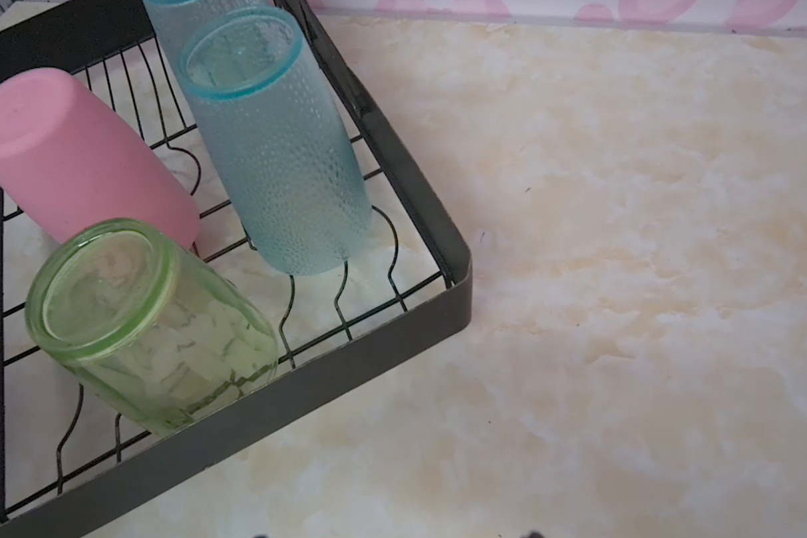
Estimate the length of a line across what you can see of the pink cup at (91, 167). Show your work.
True span ~ 6.9 cm
Edge pixels: (36, 222), (131, 128)
Apparent span = sqrt((131 - 36)**2 + (222 - 128)**2) = 134 px
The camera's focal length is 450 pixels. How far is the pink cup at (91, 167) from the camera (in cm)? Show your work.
Depth = focal length * true span / apparent span = 450 * 6.9 / 134 = 23.2 cm
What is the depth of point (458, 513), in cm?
23.0
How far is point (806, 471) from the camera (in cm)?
21.4
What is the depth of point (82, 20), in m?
0.40
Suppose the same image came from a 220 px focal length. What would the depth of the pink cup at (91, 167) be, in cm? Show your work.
Depth = focal length * true span / apparent span = 220 * 6.9 / 134 = 11.3 cm
